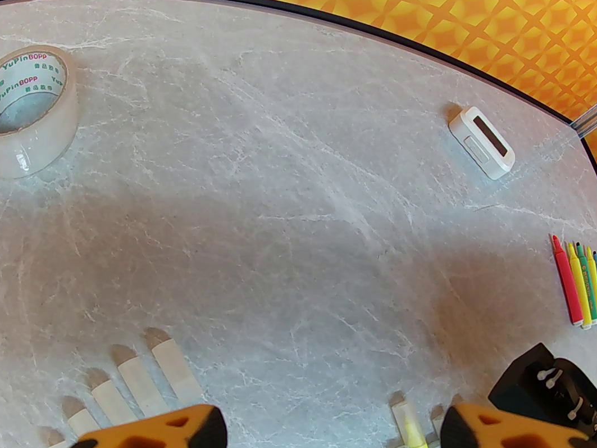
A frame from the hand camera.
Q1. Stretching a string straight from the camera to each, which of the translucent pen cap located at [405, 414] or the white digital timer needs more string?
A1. the white digital timer

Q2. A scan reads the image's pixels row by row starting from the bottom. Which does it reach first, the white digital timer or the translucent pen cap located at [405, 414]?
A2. the translucent pen cap

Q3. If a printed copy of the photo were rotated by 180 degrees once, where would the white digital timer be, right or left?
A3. left

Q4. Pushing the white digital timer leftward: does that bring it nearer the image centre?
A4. yes

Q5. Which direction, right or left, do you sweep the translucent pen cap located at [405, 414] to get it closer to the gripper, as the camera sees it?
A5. left

